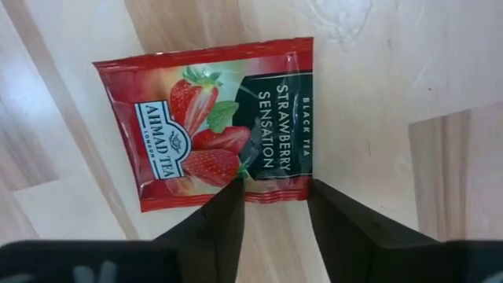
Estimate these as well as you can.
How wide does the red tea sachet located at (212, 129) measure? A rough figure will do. roughly 6 cm
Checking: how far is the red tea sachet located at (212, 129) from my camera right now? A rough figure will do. That's 8 cm.
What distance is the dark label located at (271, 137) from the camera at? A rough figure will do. Somewhere near 8 cm.
